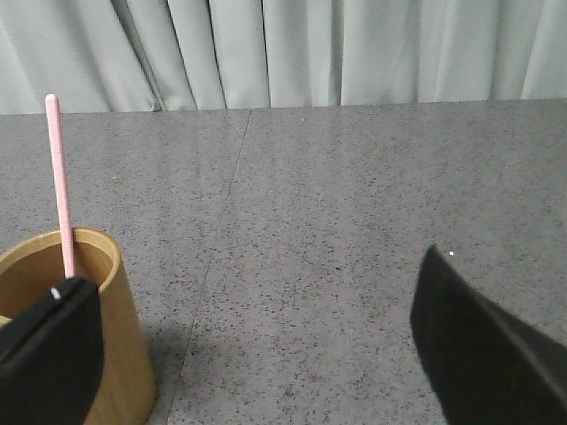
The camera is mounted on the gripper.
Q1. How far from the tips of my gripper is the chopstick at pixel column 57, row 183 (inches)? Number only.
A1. 9.3

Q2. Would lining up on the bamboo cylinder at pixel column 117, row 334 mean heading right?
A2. No.

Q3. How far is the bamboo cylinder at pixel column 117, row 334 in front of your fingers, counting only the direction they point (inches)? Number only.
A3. 5.8

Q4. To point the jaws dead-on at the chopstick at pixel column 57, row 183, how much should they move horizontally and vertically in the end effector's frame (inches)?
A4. left by 4.9 and down by 1.8

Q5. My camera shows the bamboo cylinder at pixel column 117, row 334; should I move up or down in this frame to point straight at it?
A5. down

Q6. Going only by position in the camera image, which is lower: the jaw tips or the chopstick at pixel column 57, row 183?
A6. The jaw tips.

